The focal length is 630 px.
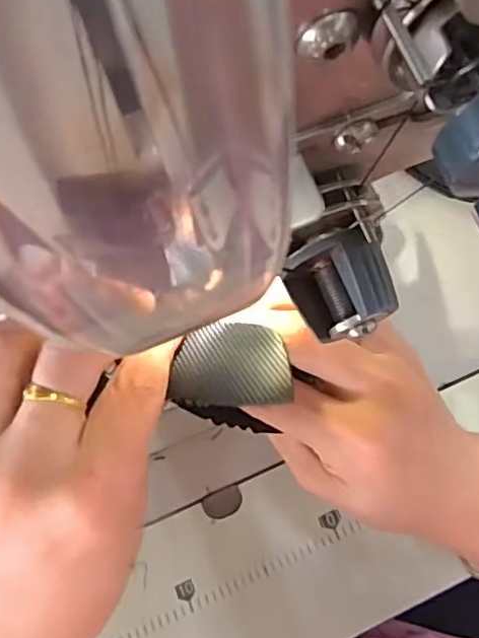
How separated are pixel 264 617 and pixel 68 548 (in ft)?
0.772

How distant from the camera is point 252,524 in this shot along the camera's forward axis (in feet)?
1.337

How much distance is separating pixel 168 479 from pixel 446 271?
0.242m

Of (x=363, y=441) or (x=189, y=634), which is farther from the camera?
(x=189, y=634)

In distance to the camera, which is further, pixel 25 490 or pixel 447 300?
pixel 447 300

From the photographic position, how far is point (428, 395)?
23.0cm

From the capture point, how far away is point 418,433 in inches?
8.79

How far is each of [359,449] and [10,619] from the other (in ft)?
0.396

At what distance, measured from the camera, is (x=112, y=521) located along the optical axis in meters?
0.201

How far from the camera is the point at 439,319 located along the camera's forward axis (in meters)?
0.436

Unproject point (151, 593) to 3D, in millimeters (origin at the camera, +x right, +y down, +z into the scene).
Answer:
(-52, 170, 399)

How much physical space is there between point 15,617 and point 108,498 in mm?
45

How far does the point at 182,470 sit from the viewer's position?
1.378 ft

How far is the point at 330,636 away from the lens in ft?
1.238

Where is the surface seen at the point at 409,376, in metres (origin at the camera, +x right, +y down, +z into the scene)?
(0.064, 0.022, 0.227)

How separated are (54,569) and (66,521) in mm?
18

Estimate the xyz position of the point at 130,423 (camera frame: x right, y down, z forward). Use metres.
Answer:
(-0.034, 0.034, 0.210)

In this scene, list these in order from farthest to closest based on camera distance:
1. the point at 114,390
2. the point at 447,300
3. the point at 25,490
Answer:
1. the point at 447,300
2. the point at 114,390
3. the point at 25,490

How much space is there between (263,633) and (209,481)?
97 millimetres

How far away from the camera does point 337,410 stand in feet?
0.726

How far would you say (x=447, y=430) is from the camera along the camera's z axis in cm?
24.6

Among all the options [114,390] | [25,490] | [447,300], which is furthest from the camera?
[447,300]

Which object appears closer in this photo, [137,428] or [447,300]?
[137,428]
